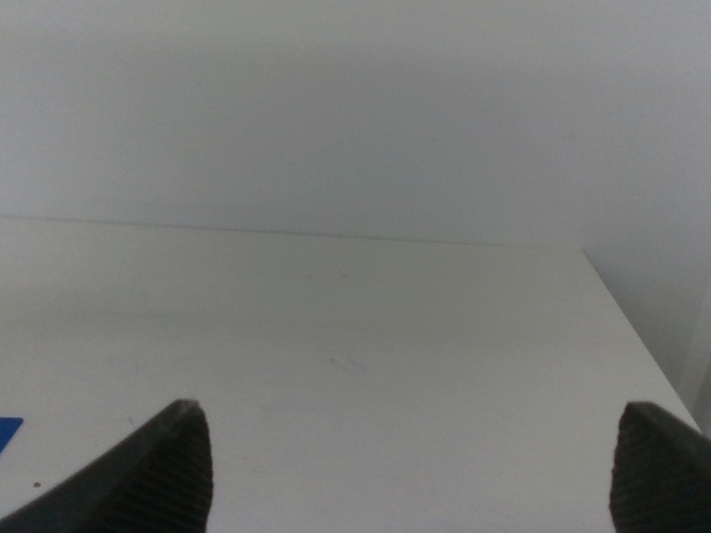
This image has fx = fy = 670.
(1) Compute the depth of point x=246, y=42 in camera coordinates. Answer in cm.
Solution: around 59.1 cm
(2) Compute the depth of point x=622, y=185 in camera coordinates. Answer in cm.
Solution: around 64.0 cm
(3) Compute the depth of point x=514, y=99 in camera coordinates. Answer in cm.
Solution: around 60.7 cm
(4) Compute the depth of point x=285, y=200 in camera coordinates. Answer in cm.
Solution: around 65.4 cm
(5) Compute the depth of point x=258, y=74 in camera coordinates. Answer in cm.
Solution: around 60.3 cm
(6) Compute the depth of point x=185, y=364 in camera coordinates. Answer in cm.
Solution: around 45.0 cm
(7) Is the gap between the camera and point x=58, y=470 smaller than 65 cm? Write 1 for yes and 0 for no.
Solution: 1
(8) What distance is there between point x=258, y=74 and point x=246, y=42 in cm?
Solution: around 2.9 cm
